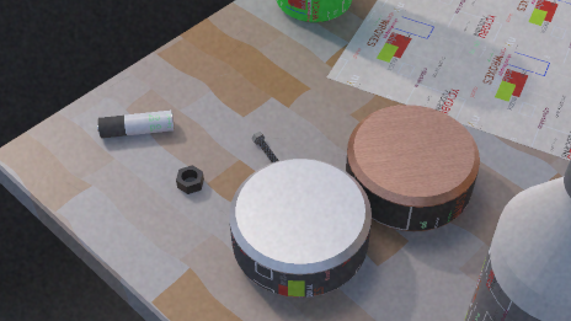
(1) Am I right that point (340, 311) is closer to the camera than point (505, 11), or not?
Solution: yes
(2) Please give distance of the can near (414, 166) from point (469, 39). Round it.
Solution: about 0.17 meters
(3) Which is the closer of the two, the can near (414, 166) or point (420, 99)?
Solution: the can near (414, 166)
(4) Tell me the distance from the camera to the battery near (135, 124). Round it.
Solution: about 0.54 meters
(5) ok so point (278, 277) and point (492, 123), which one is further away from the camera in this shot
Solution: point (492, 123)
